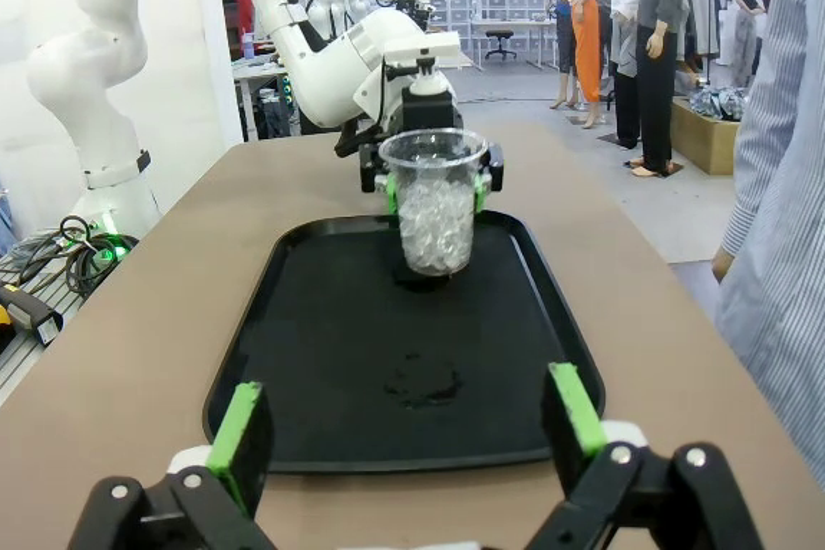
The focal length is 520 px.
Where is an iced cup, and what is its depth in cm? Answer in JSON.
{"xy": [444, 184], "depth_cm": 39.4}
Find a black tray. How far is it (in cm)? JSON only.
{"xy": [389, 371], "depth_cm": 35.0}
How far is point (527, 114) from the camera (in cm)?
416.0
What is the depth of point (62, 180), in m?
2.09
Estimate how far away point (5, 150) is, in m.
2.05
